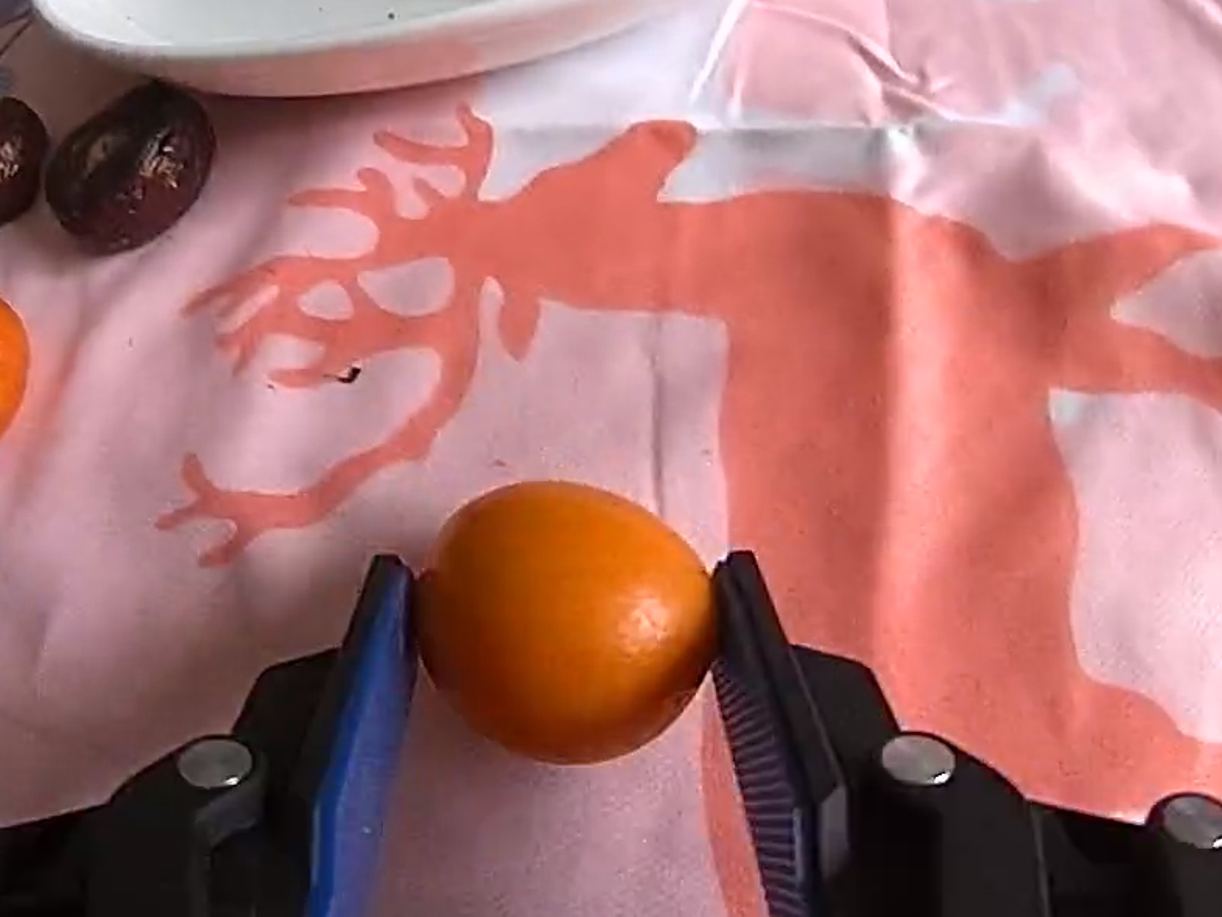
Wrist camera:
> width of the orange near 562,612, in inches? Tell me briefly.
From the image, the width of the orange near 562,612 is estimated at 1.4 in.
